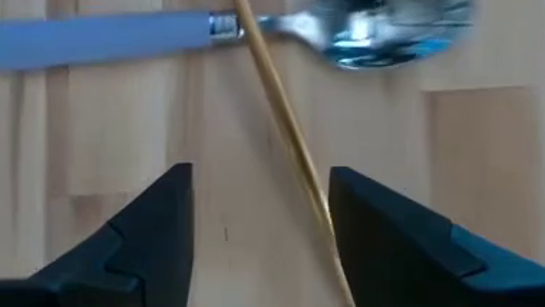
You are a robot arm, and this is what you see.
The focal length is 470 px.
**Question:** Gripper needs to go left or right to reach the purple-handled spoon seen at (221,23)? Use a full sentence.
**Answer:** The purple-handled spoon seen at (221,23) is positioned to the gripper's left.

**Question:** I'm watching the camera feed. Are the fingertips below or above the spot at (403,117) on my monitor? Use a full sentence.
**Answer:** In the photo, the fingertips are below the spot at (403,117).

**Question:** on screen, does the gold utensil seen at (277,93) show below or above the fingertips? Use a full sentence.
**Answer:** In the 2D image, the gold utensil seen at (277,93) is above the fingertips.

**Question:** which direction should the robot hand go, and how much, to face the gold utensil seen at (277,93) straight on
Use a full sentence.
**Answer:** Centering the claw on the gold utensil seen at (277,93) means moving it 0.5 cm right and 0.4 cm up.

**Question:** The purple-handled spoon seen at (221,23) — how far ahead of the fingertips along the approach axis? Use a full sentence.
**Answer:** To be level with the purple-handled spoon seen at (221,23), the gripper must still advance 6.1 cm.

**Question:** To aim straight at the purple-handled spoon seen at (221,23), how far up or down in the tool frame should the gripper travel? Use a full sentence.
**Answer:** According to the wrist camera, the purple-handled spoon seen at (221,23) sits relative to the claw's center line at 2.6 cm up.

